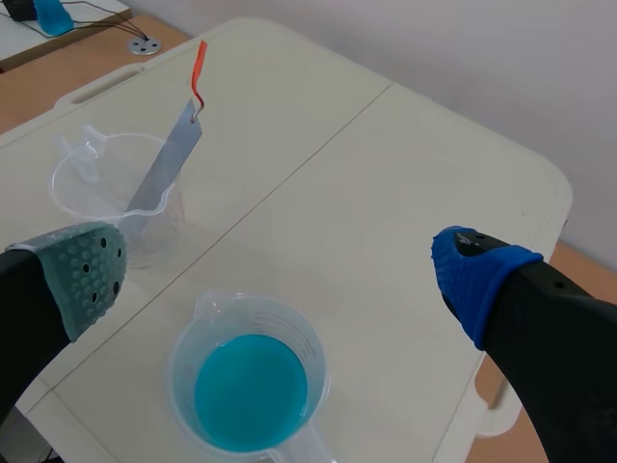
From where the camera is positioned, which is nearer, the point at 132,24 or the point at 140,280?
the point at 140,280

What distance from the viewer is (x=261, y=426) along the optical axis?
0.265 metres

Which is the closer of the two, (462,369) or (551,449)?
(551,449)

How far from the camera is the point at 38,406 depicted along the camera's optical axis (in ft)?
0.895

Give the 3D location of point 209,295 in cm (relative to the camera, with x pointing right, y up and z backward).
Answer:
(-9.2, -5.9, -33.5)

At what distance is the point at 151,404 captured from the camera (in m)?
0.282

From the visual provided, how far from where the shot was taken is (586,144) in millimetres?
568

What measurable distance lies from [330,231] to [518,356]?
1.008 ft

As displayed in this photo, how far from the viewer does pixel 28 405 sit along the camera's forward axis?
0.273 meters

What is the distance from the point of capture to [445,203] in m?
0.423

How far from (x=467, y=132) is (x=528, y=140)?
0.666 feet

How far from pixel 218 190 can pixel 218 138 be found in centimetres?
7.8

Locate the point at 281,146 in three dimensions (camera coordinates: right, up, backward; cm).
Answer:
(-3.8, 9.8, -44.6)

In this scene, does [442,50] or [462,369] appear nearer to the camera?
[462,369]

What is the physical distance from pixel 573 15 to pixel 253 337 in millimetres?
555

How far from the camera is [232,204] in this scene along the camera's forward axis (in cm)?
39.3

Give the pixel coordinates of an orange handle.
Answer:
(199, 67)

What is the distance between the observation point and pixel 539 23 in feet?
1.657

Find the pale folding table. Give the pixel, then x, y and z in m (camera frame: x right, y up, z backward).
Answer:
[386,184], at (0.082, 0.051, -0.429)
